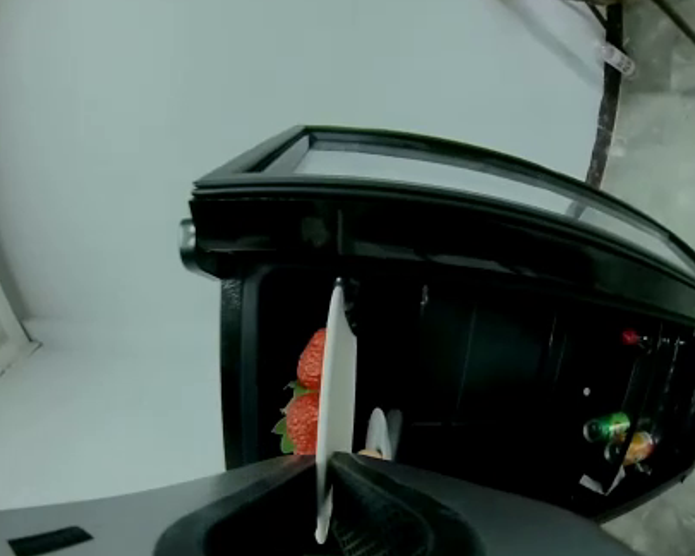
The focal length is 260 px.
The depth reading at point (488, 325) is 20.0 inches.
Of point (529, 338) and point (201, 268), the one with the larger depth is point (529, 338).
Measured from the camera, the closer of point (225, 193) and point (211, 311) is point (225, 193).
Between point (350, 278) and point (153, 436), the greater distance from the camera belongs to point (153, 436).
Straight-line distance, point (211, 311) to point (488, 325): 34.5 inches.
